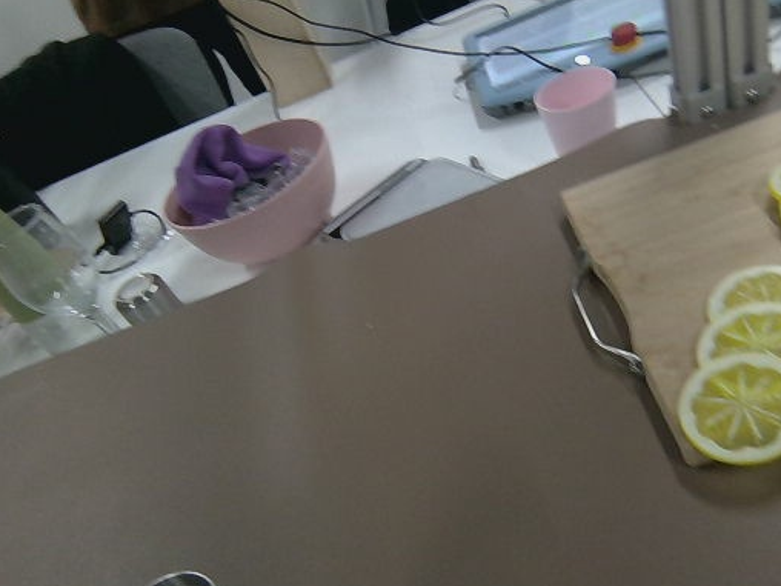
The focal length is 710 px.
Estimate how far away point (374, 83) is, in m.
1.062
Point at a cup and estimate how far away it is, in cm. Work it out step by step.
Position in the image: (574, 103)
Opposite edges: (544, 123), (615, 87)
Apparent size = √((615 − 544)² + (123 − 87)²) = 80 px
Real size ≈ 7.2 cm
Depth = focal length × real size ÷ apparent size = 710 × 7.2 ÷ 80 = 63.9 cm
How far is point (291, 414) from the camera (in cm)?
47.3
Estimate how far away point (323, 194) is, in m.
0.757
